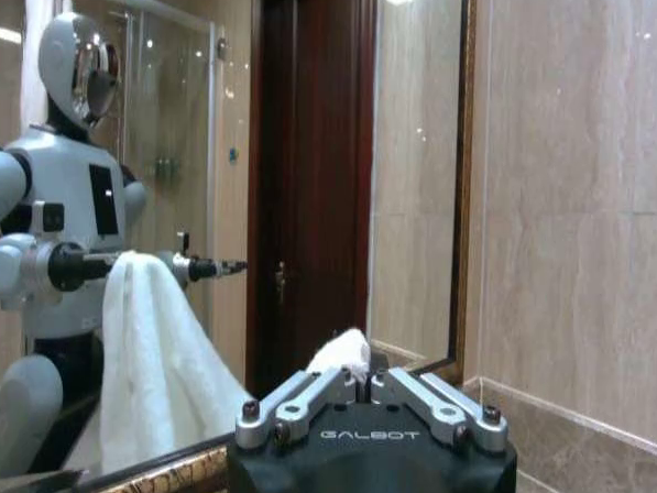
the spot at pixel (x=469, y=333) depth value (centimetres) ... 75.8
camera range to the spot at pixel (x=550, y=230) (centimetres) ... 67.5
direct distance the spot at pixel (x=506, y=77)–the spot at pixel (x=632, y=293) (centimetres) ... 39.0
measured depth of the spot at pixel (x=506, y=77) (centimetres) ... 74.5
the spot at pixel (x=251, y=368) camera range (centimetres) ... 149.7
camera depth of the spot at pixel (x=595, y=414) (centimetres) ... 61.4
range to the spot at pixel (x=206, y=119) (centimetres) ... 184.1
